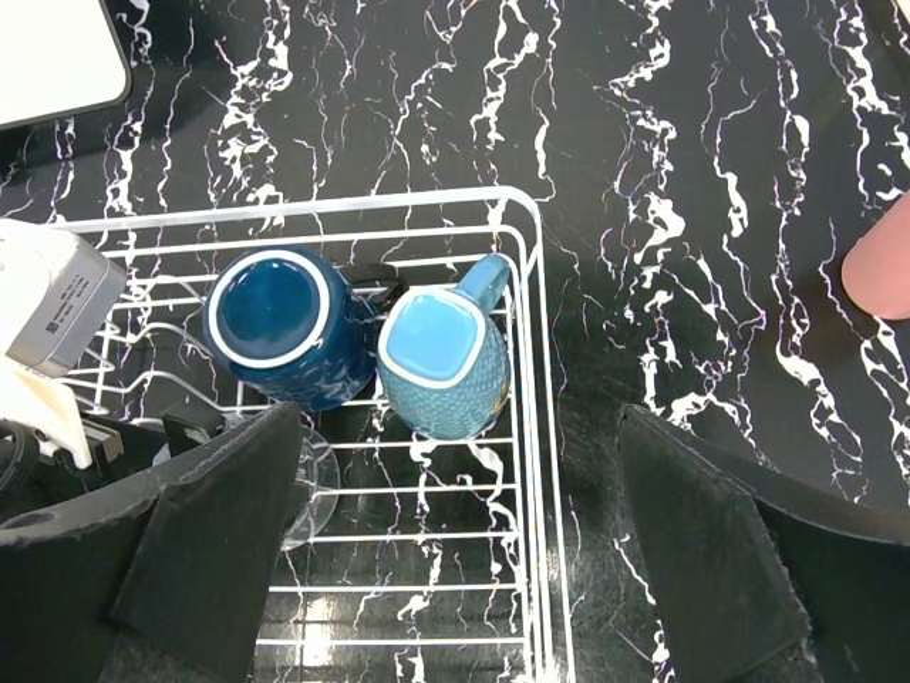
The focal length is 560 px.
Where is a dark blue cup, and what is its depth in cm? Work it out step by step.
Pixel: (286, 323)
Endpoints: (219, 278), (368, 377)
Apparent size = √((368 − 219)² + (377 − 278)²) = 179 px
Actual size ≈ 10.7 cm
Distance = focal length × actual size ÷ apparent size = 560 × 10.7 ÷ 179 = 33.5 cm
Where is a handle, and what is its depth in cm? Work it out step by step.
Pixel: (485, 283)
Endpoints: (472, 268), (502, 292)
Apparent size = √((502 − 472)² + (292 − 268)²) = 38 px
Actual size ≈ 2.3 cm
Distance = focal length × actual size ÷ apparent size = 560 × 2.3 ÷ 38 = 33.9 cm
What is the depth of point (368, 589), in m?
0.368
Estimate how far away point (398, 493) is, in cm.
38.2
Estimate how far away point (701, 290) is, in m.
0.397
